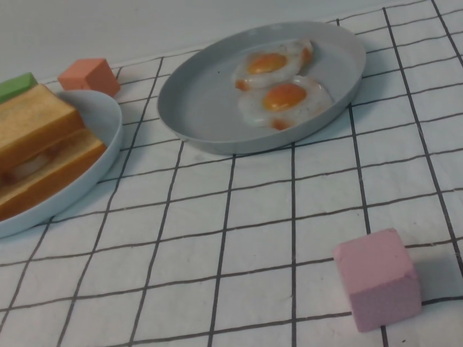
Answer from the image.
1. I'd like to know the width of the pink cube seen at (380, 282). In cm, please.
3.5 cm
